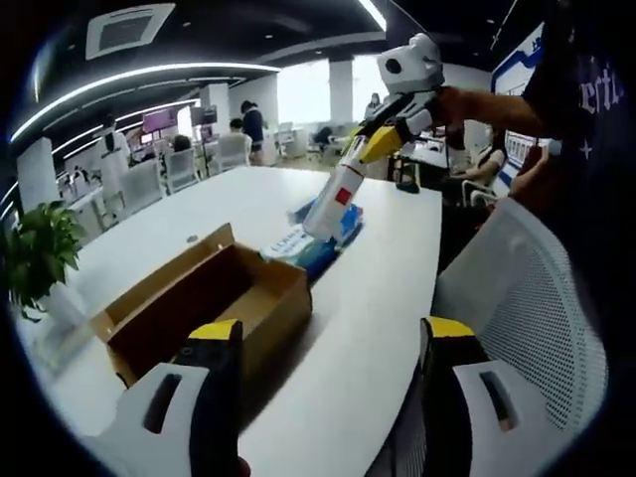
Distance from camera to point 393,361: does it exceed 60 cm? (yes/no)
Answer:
No
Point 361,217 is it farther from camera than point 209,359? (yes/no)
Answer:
Yes
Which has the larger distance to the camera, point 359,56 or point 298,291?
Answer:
Point 359,56
